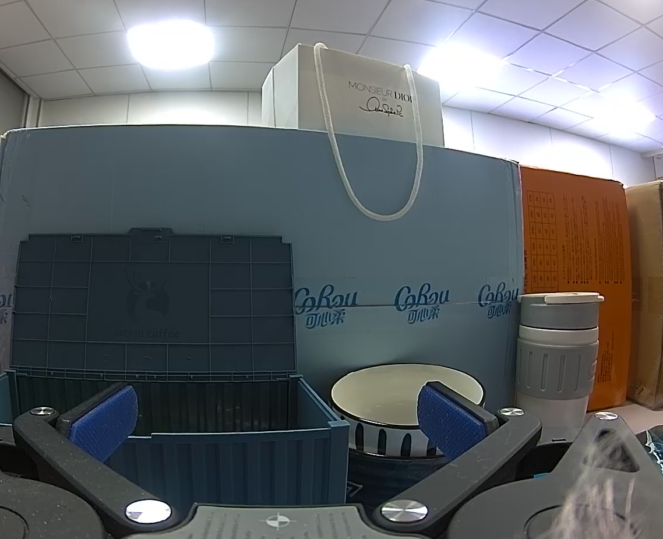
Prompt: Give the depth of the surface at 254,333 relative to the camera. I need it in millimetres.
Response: 291 mm

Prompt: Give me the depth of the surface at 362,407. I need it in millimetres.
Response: 278 mm

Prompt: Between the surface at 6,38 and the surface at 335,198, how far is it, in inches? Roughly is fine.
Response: 133 in

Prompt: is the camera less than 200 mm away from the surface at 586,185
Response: No

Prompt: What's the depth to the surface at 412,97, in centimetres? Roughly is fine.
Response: 38 cm

